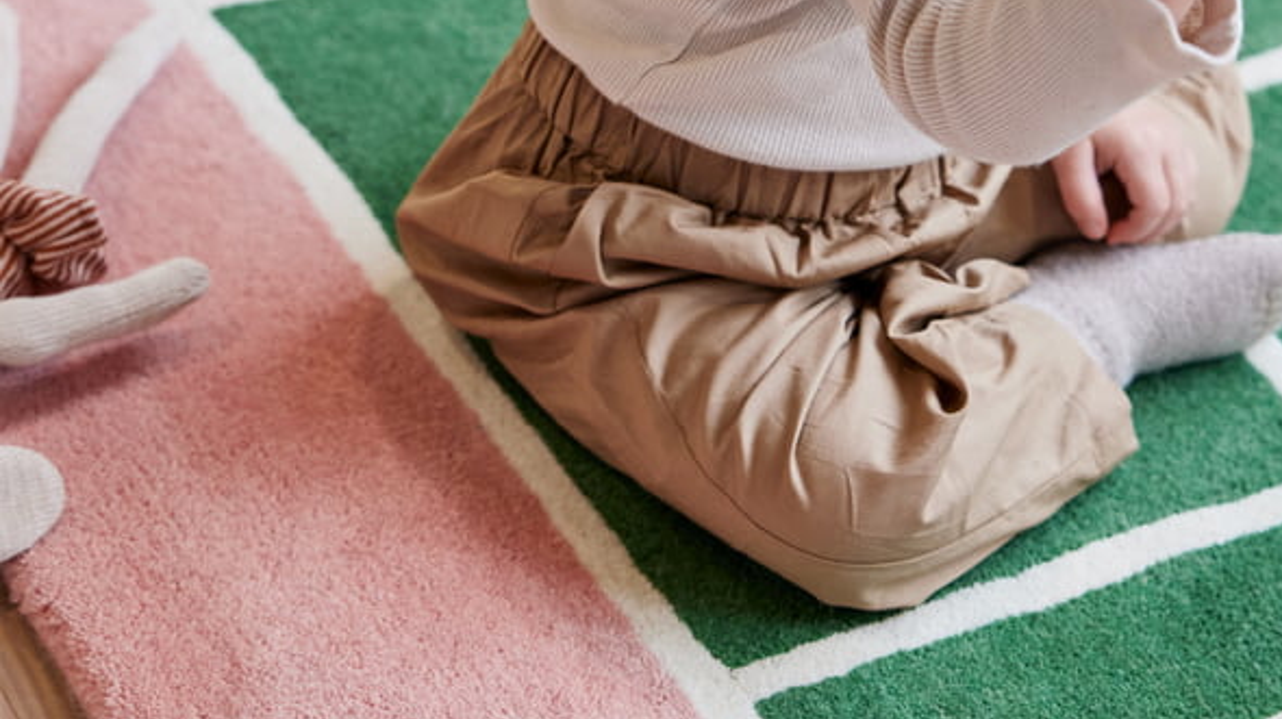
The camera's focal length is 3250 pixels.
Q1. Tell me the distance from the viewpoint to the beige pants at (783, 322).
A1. 110.2 cm

